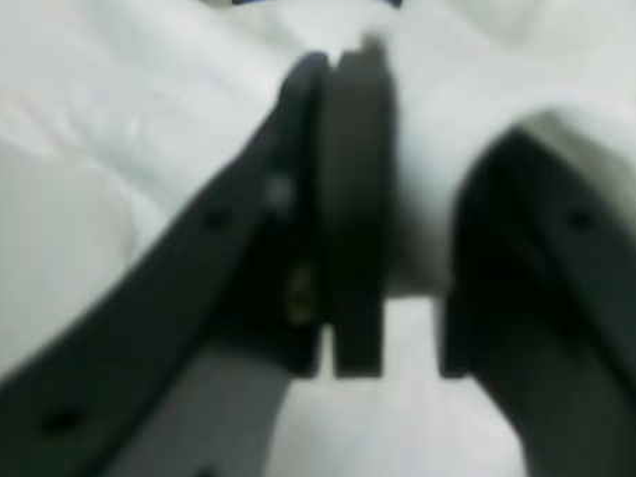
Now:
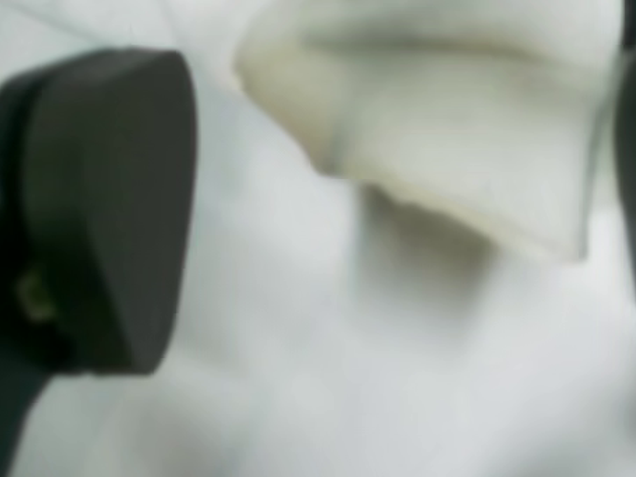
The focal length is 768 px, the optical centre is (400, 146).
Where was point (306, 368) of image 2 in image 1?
[396, 434]
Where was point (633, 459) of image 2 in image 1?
out of view
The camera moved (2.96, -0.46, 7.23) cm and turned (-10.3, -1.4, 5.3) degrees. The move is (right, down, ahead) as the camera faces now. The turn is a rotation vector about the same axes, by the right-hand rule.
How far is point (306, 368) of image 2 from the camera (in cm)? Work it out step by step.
In image 1: (396, 434)
Lens distortion: small
Corrected for the turn = (396, 434) rotated by (10.3, 1.4, -5.3) degrees = (434, 284)
Parallax in x = 434 - 306 = 128 px
Pixels from centre = 434 - 400 = 34 px
Depth = (focal length * move right - pixels from centre * move ahead) / parallax = (768 * 2.96 - 34 * 7.23) / 128 = (2273.28 - 245.82) / 128 = 2027.46 / 128 = 15.8 cm
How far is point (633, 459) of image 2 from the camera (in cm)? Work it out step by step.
In image 1: out of view, so can't triangulate
Depth ≈ 12.3 cm
